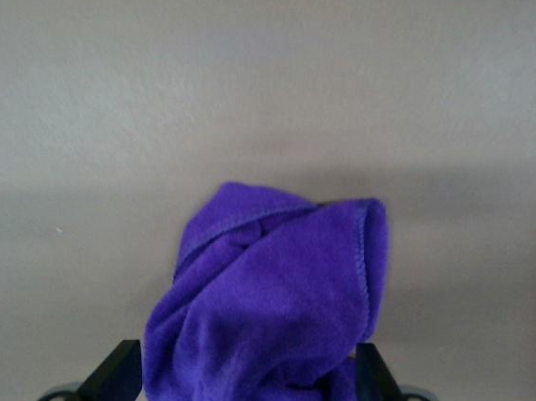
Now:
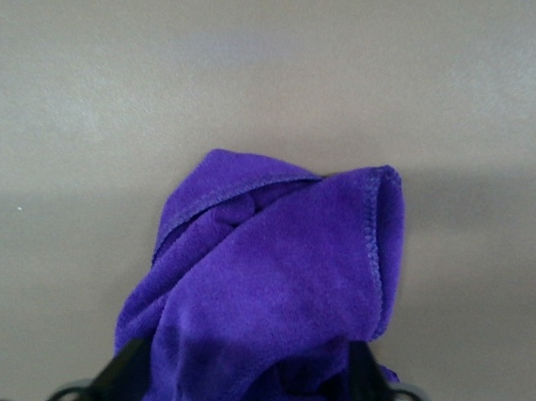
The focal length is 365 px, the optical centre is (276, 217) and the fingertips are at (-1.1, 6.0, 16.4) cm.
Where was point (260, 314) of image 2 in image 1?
[266, 322]
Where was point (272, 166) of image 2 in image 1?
[276, 197]
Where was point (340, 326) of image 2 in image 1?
[333, 332]
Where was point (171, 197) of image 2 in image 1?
[190, 222]
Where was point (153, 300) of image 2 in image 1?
[176, 309]
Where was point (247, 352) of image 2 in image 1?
[257, 354]
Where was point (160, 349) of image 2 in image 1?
[182, 351]
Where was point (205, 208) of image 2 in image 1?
[220, 233]
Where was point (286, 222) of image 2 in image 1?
[288, 244]
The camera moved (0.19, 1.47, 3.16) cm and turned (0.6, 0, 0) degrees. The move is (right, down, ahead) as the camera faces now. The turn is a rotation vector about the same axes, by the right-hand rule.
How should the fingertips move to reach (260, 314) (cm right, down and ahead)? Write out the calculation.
In image 1: (266, 322)
Lens distortion: small, but the point shifts too little to triangulate reliably
Depth ≈ 14.6 cm
Right of the camera = (x − centre x) × depth / focal length = (260 − 276) × 14.6 / 365 = -0.6 cm
Down from the camera = (y − centre y) × depth / focal length = (314 − 217) × 14.6 / 365 = 3.9 cm
From the fingertips = (right, down, depth) − fingertips = (-0.6, 3.9, 14.6) − (-1.1, 6.0, 16.4) = (0.5, -2.1, -1.8) cm
Between the fingers? no
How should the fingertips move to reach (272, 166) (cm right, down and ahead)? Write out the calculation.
In image 1: (276, 197)
Lens distortion: small
Corrected for the turn = (276, 197) rotated by (-0.6, 0, 0) degrees = (276, 201)
Shift in y = 201 − 166 = 35 px
Pixels from centre = 201 − 217 = -16 px
Depth = (focal length × move down − pixels from centre × move ahead) / shift = (365 × 1.47 − (-16) × 3.16) / 35 = (536.55 − (-50.56)) / 35 = 587.11 / 35 = 16.8 cm
Right of the camera = (x − centre x) × depth / focal length = (272 − 276) × 16.8 / 365 = -0.2 cm
Down from the camera = (y − centre y) × depth / focal length = (166 − 217) × 16.8 / 365 = -2.3 cm
From the fingertips = (right, down, depth) − fingertips = (-0.2, -2.3, 16.8) − (-1.1, 6.0, 16.4) = (0.9, -8.3, 0.4) cm
Between the fingers? no
